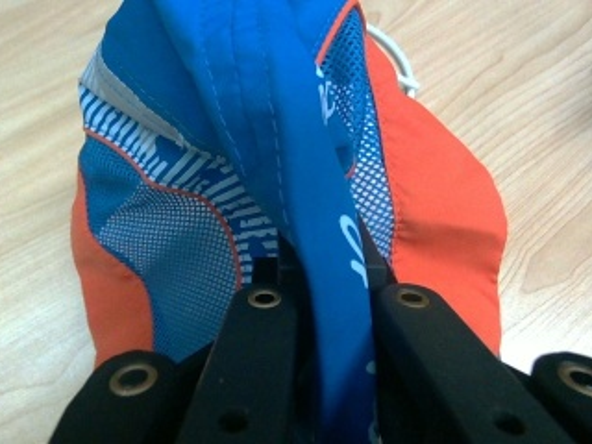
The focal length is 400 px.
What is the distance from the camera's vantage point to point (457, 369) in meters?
0.058

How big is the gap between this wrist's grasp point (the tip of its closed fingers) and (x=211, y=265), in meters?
0.030

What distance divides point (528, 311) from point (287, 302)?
0.689 ft

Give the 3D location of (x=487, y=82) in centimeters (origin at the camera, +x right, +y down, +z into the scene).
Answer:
(14.7, -10.7, 31.4)

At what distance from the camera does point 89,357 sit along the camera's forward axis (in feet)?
0.643

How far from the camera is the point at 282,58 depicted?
3.34 inches

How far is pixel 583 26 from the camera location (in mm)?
356

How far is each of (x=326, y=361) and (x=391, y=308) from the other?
1.5 centimetres

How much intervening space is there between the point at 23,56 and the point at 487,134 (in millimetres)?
335

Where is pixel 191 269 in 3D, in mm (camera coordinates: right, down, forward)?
(-32, 14, 122)

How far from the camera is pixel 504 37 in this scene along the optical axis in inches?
13.38

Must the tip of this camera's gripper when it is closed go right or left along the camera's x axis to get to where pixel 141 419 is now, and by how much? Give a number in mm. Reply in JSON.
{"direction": "left", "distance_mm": 24}

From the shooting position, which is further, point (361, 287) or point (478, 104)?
point (478, 104)

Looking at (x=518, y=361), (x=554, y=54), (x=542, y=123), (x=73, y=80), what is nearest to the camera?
(x=518, y=361)

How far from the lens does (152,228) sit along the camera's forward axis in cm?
12.6

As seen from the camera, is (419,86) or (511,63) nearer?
(419,86)

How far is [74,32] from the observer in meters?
0.291

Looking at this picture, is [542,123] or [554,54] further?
[554,54]

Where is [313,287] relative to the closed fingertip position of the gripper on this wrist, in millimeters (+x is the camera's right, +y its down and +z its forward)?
(-1, 5, -37)

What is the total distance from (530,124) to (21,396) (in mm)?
357

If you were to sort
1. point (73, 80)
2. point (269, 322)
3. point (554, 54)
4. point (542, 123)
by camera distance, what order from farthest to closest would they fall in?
1. point (554, 54)
2. point (542, 123)
3. point (73, 80)
4. point (269, 322)

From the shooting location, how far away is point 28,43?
281 millimetres

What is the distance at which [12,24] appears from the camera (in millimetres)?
287

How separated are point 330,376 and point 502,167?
25.3 cm

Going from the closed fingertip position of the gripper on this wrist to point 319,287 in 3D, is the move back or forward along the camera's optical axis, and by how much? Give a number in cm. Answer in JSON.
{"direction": "back", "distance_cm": 3.7}

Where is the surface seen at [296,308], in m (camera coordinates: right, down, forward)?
(0.000, 0.016, 0.073)

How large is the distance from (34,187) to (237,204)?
0.619 ft
